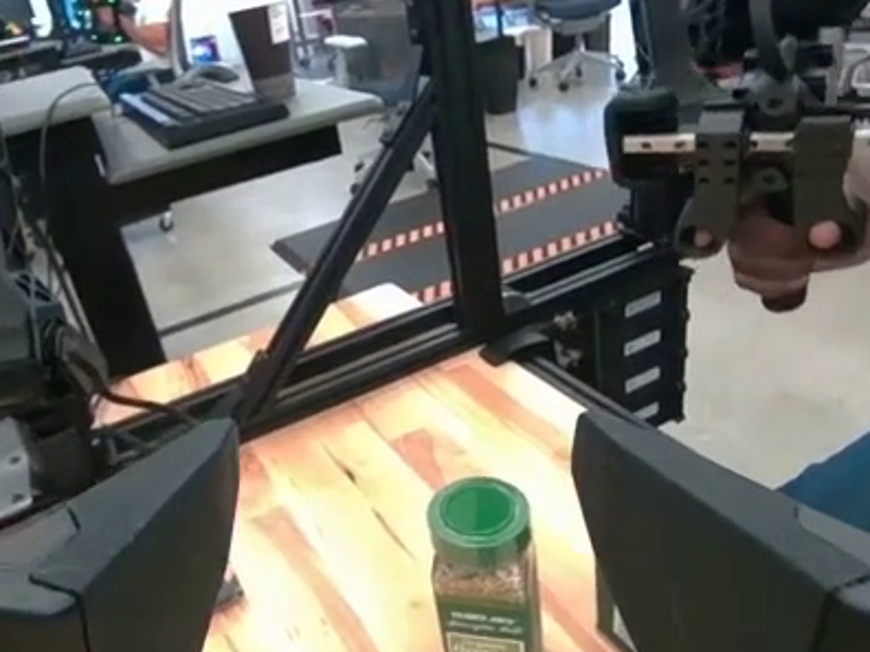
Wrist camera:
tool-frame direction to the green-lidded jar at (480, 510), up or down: Down.
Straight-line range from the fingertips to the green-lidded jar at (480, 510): 21.8 cm.
